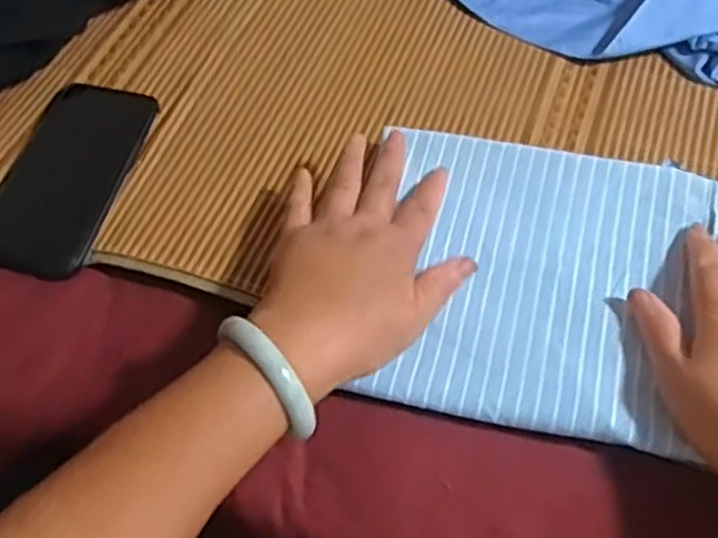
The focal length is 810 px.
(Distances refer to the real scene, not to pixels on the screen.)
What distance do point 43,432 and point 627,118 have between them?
1.516ft

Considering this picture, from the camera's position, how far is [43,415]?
0.512m

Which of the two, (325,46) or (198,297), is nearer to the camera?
(198,297)

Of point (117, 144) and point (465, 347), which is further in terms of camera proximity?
point (117, 144)

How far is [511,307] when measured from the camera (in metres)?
0.501

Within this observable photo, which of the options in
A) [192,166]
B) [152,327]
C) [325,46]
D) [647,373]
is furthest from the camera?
[325,46]

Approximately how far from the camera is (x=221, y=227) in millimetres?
559

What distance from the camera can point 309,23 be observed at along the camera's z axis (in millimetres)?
671

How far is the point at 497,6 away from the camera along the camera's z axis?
2.193 feet

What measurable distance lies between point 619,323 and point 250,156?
28.1 centimetres

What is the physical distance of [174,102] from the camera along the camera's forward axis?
619mm

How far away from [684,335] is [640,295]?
3.4cm

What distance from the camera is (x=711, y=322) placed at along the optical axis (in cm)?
45.4

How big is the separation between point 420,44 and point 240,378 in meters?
0.358

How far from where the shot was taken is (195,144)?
598 mm

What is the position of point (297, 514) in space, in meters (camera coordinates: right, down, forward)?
(-0.035, 0.135, 0.470)

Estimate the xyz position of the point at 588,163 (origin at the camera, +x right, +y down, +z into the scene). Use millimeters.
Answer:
(156, -73, 548)

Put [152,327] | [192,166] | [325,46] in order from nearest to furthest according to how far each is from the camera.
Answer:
[152,327], [192,166], [325,46]

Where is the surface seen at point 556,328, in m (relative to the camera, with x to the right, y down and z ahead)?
(0.117, 0.034, 0.490)

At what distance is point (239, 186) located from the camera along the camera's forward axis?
1.899 feet

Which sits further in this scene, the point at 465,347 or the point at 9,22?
the point at 9,22

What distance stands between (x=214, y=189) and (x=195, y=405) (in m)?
0.211

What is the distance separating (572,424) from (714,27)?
350 millimetres
